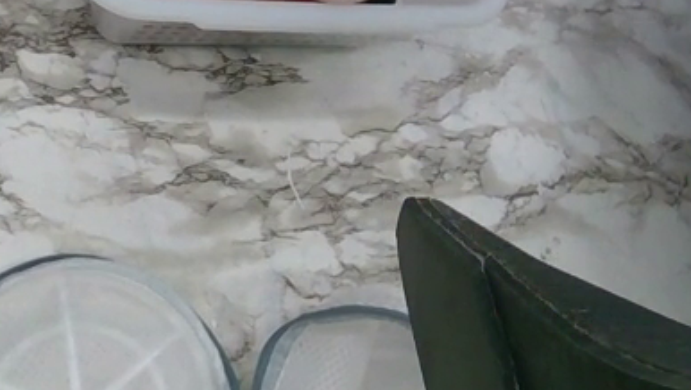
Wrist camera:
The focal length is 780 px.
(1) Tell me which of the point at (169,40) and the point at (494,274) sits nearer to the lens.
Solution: point at (494,274)
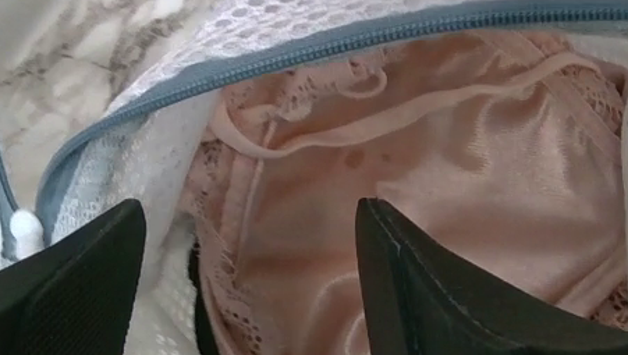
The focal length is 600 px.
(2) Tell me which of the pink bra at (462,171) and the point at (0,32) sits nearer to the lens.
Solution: pink bra at (462,171)
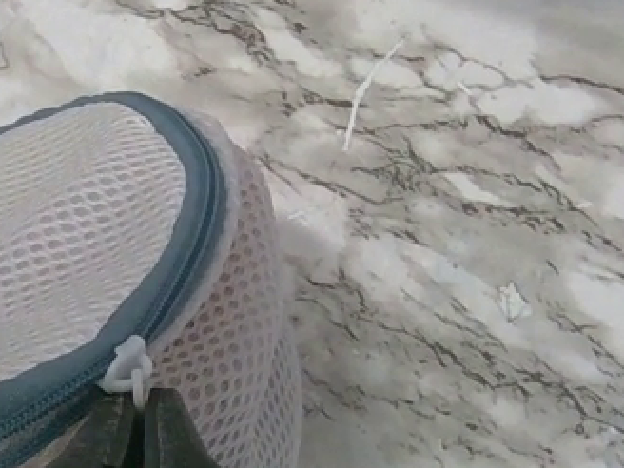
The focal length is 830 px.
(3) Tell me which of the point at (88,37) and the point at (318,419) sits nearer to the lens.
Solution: point at (318,419)
